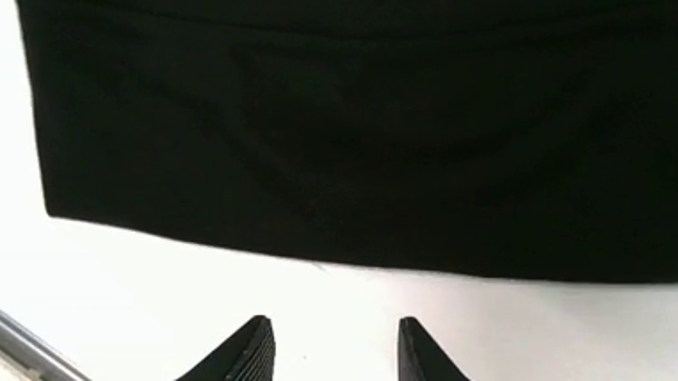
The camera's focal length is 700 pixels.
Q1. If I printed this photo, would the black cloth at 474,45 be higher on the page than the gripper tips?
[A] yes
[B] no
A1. [A] yes

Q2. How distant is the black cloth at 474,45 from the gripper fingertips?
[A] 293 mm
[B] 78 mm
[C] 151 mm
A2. [C] 151 mm

